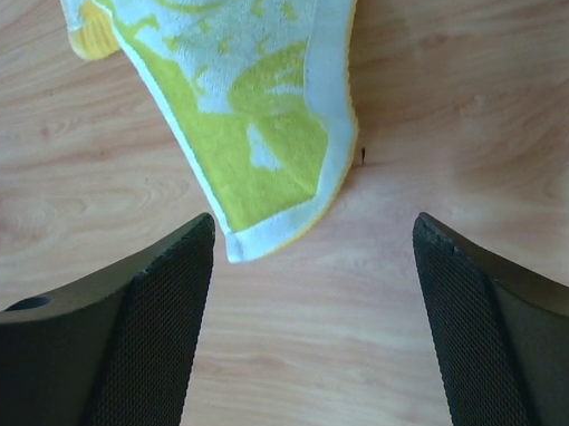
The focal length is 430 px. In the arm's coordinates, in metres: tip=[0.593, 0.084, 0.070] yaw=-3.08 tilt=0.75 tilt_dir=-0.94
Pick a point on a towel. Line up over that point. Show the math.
Towel: pixel (276, 149)
Where the gripper would land: (361, 187)
Gap right in the image ≈ -0.039 m
Gap up in the image ≈ 0.013 m
Image right, in the arm's axes = (cos(yaw), sin(yaw)) = (cos(-3.08), sin(-3.08)) = (-0.998, -0.062)
Image up, in the arm's axes = (-sin(yaw), cos(yaw)) = (0.062, -0.998)
Move = gap right × image right + gap up × image up = -0.039 × (-0.998, -0.062) + 0.013 × (0.062, -0.998) = (0.040, -0.011) m
Goal = tip + move = (0.593, 0.084) + (0.040, -0.011) = (0.633, 0.073) m
Distance to move = √(0.040² + (-0.011)²) = 0.041 m
Lined up before moving (within 0.02 m)? 0.041 ≥ 0.02, so no
